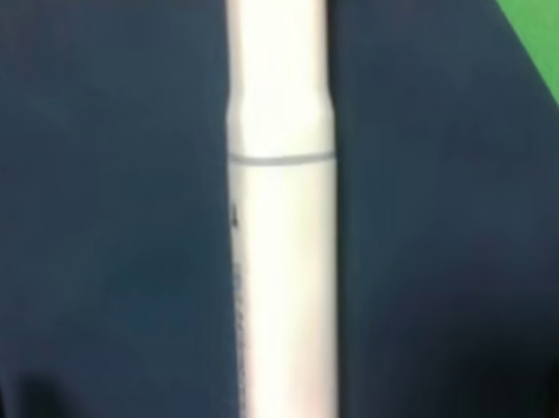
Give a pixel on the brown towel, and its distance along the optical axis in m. not in view
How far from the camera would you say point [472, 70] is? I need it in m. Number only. 0.129
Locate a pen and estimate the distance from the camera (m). [281, 230], 0.118 metres
